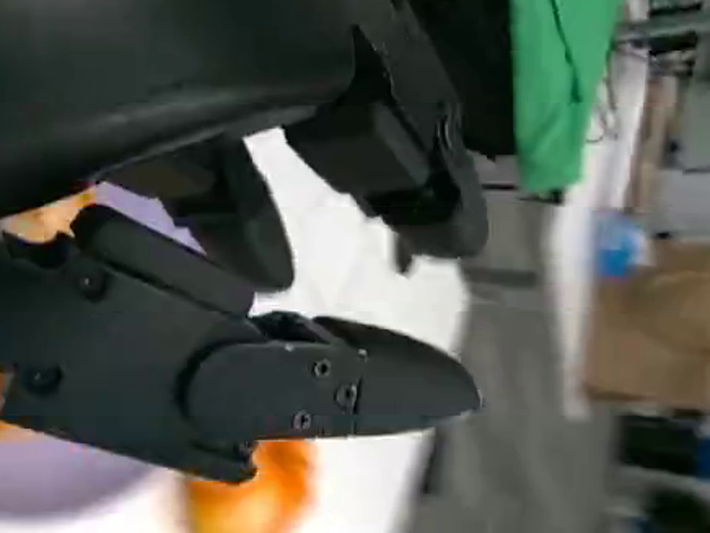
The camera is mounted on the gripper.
Tell me if the plate at (17, 480) is farther away than point (590, 328).
(A) Yes
(B) No
B
Out of point (679, 334) and point (176, 491), which one is the farther away?
(A) point (679, 334)
(B) point (176, 491)
A
Work out which of point (388, 281) and point (709, 331) is closer to the camera.
(A) point (709, 331)
(B) point (388, 281)
B
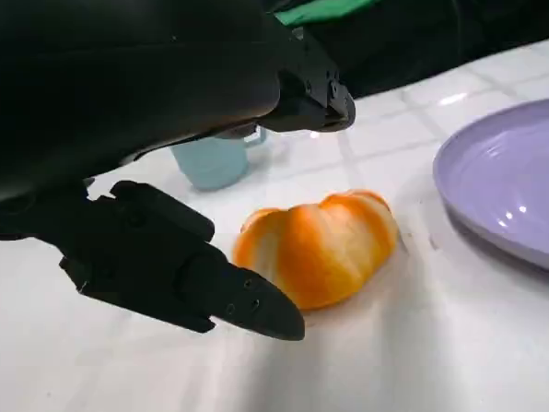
Tell me if the roll at (318, 248) is farther away than the mug at (212, 162).
(A) Yes
(B) No
B
Out of point (216, 44) and point (36, 344), which one is the farther away?
(A) point (216, 44)
(B) point (36, 344)
B
Work out which of the plate at (516, 190) and point (322, 158) is closer to the camera.
(A) the plate at (516, 190)
(B) point (322, 158)
A
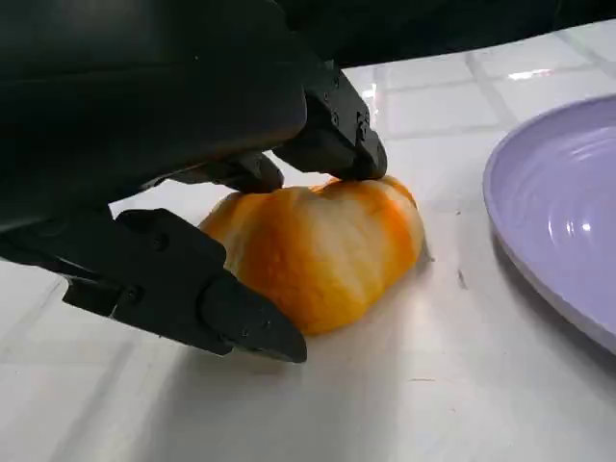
Tell me if point (452, 276) is farther away than the bread roll at (322, 250).
(A) No
(B) Yes
B
Out of point (515, 286) and point (257, 262), which one is the farther away?
(A) point (257, 262)
(B) point (515, 286)
B
Work out which of point (380, 166) and point (565, 442) is closer to the camera.
(A) point (380, 166)
(B) point (565, 442)
B
